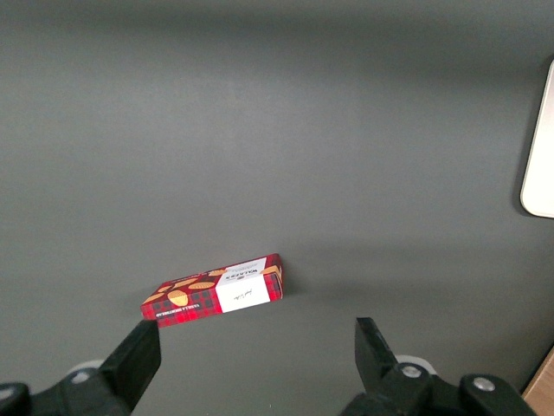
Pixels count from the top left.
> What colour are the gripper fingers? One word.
Black
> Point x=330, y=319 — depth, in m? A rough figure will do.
It's 0.59 m away.
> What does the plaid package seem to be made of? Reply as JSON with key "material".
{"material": "cardboard"}
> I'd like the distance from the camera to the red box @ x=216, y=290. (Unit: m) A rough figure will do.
About 0.46 m from the camera.
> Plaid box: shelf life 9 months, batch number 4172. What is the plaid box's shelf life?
9 months
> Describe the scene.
A small plaid box with pictures of round, golden-brown food on it lies on a plain grey surface. Two dark gripper fingers reach in from the bottom edge. Part of a flat white object with rounded corners shows at the right, and a brown corner of something is at the lower right.
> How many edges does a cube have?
12 edges
